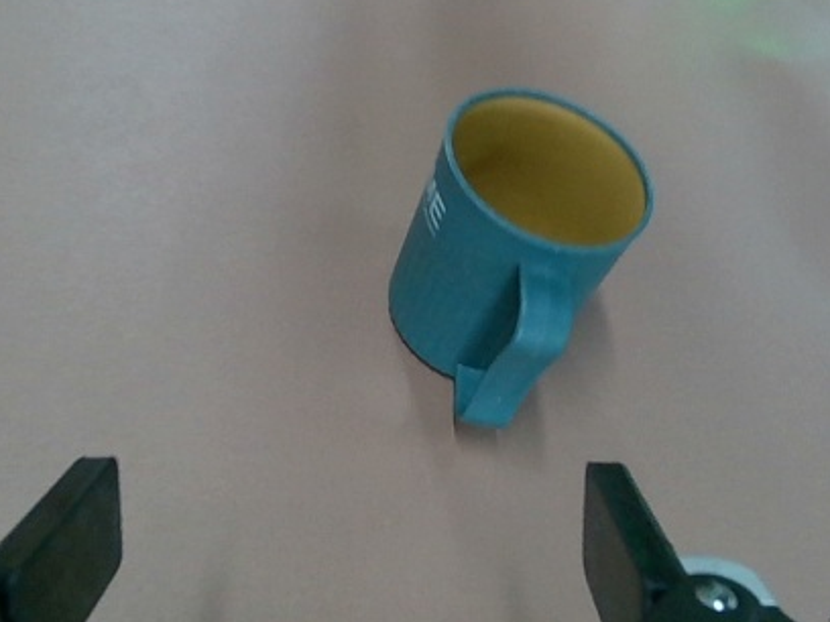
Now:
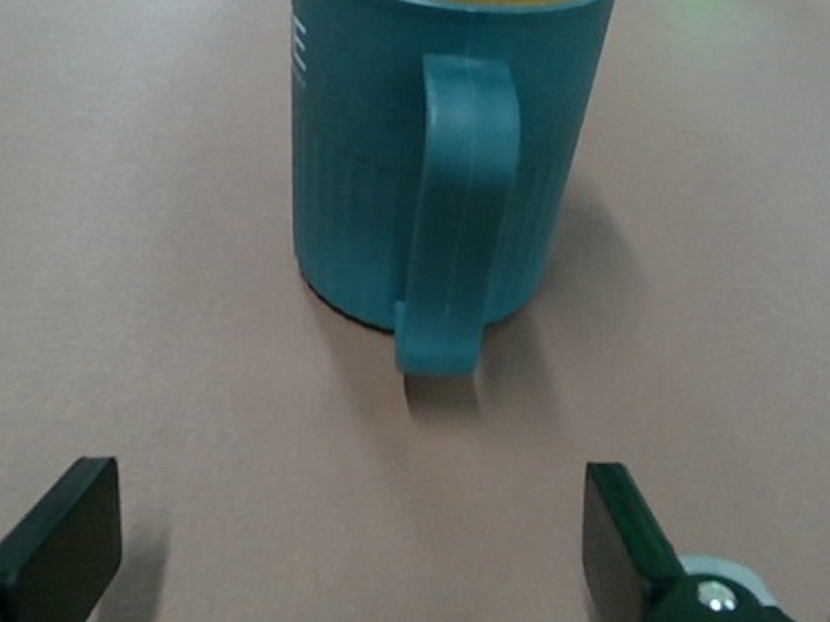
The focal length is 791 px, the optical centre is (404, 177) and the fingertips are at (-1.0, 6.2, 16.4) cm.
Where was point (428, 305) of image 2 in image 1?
[489, 394]
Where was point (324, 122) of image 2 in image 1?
[443, 264]
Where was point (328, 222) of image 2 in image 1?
[426, 311]
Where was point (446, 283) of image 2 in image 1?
[504, 386]
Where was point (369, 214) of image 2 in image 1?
[457, 319]
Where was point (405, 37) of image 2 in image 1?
[512, 249]
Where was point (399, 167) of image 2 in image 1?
[487, 306]
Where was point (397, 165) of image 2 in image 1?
[486, 305]
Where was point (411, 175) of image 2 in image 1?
[492, 311]
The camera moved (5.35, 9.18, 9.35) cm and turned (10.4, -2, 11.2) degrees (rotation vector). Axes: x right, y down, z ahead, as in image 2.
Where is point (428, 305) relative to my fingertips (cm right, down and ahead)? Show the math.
Same point in image 1: (489, 394)
Lens distortion: small
Without the rotation = (489, 394) rotated by (-10.4, 2, -11.2) degrees = (582, 533)
Parallax in y = 533 - 305 = 228 px
Pixels from centre = 533 - 177 = 356 px
Depth = (focal length * move down - pixels from centre * move ahead) / parallax = (791 * 9.18 - 356 * 9.35) / 228 = (7261.38 - 3328.6) / 228 = 3932.78 / 228 = 17.2 cm
Right of the camera = (x - centre x) * depth / focal length = (428 - 404) * 17.2 / 791 = 0.5 cm
Down from the camera = (y - centre y) * depth / focal length = (305 - 177) * 17.2 / 791 = 2.8 cm
From the fingertips = (right, down, depth) - fingertips = (0.5, 2.8, 17.2) - (-1.0, 6.2, 16.4) = (1.5, -3.4, 0.8) cm
Between the fingers? no
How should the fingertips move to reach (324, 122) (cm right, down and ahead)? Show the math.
Same point in image 1: (443, 264)
Lens distortion: small
Without the rotation = (443, 264) rotated by (-10.4, 2, -11.2) degrees = (504, 401)
Parallax in y = 401 - 122 = 279 px
Pixels from centre = 401 - 177 = 224 px
Depth = (focal length * move down - pixels from centre * move ahead) / parallax = (791 * 9.18 - 224 * 9.35) / 279 = (7261.38 - 2094.4) / 279 = 5166.98 / 279 = 18.5 cm
Right of the camera = (x - centre x) * depth / focal length = (324 - 404) * 18.5 / 791 = -1.9 cm
Down from the camera = (y - centre y) * depth / focal length = (122 - 177) * 18.5 / 791 = -1.3 cm
From the fingertips = (right, down, depth) - fingertips = (-1.9, -1.3, 18.5) - (-1.0, 6.2, 16.4) = (-0.9, -7.5, 2.1) cm
Between the fingers? no
